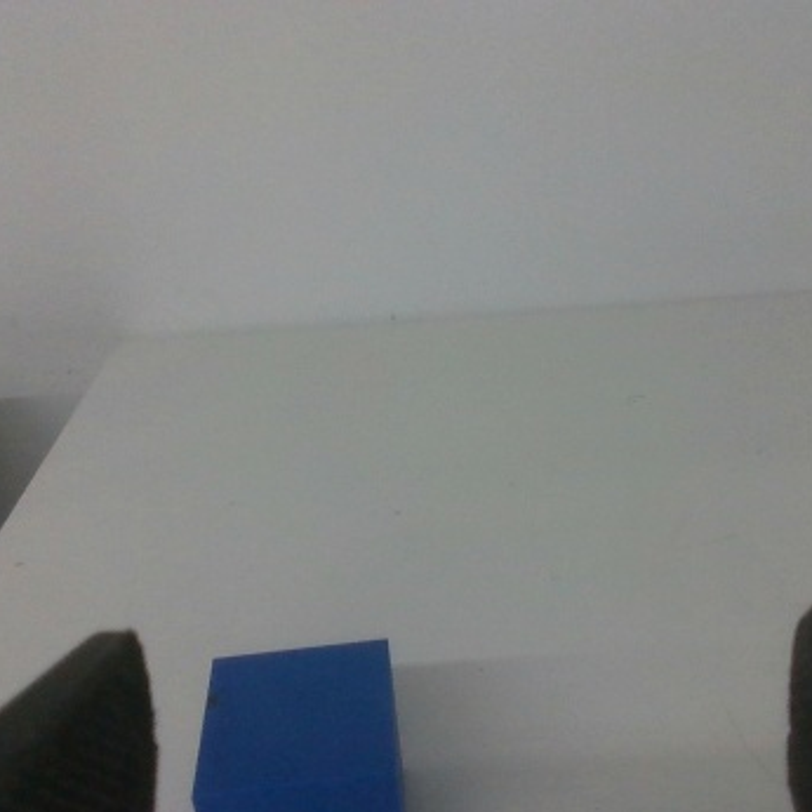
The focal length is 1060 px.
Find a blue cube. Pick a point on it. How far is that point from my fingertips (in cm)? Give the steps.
Where the fingertips would meet: pixel (479, 702), depth ≈ 11.9 cm
Blue cube: pixel (300, 742), depth ≈ 28.0 cm
Ahead = object depth - fingertip depth = 28.0 - 11.9 = 16.1 cm
Right of the fingertips ≈ -4.2 cm
Down from the fingertips ≈ 5.2 cm
Distance = √(ahead² + right² + down²) = √(16.1² + (-4.2)² + 5.2²) = 17.4 cm
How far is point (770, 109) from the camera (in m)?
0.594
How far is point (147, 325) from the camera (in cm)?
66.3
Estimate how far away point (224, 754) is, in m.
0.278
